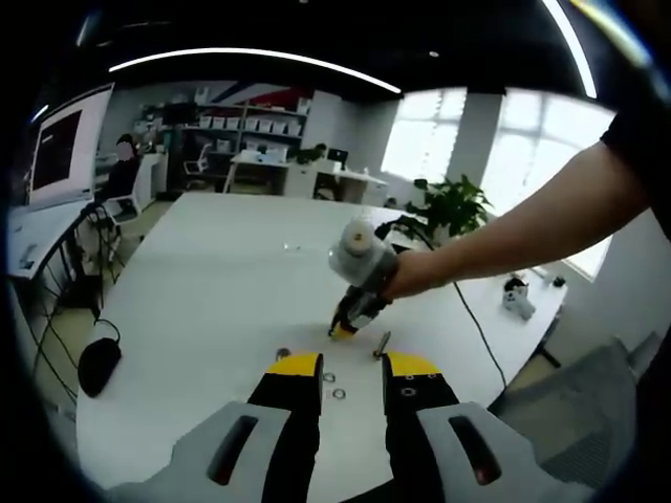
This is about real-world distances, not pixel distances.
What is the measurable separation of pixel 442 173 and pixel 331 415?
3286 millimetres

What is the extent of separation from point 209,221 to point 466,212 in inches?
41.41

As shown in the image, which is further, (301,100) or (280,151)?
(301,100)

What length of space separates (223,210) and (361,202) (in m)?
2.676

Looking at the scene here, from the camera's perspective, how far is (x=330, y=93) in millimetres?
4283

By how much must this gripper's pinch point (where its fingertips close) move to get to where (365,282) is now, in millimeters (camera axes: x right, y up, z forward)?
(23, 17, 155)

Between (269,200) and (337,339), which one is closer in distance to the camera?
(337,339)

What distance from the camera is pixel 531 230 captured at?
181 millimetres

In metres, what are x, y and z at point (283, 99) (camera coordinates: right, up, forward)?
(-1.521, 3.625, 4.040)

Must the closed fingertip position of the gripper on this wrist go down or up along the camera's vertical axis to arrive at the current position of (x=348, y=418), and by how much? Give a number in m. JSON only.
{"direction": "down", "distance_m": 0.163}

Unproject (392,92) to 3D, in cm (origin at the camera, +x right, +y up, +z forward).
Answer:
(92.4, 347.7, 374.4)

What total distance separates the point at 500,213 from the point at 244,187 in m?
4.025

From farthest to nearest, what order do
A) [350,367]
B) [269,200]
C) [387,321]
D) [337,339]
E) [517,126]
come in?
[517,126]
[269,200]
[387,321]
[337,339]
[350,367]

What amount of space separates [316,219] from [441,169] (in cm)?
270.1

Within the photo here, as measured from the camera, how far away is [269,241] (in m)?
0.639

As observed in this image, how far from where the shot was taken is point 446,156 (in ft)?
9.166

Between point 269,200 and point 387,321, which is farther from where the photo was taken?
point 269,200

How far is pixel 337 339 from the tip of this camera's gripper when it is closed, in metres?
0.255

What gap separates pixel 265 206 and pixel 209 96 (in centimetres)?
502.5

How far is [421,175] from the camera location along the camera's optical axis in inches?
127.04

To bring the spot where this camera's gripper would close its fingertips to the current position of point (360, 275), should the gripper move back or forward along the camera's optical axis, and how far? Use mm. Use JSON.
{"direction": "forward", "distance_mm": 149}

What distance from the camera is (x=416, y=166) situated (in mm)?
3308

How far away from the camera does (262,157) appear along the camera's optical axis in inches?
105.99

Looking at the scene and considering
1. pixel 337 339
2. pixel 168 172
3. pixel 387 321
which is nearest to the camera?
pixel 337 339

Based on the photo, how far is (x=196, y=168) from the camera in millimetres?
3535

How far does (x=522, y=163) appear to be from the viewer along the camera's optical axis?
1773 millimetres

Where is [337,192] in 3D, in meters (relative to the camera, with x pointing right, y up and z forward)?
(-0.213, 1.104, 3.764)
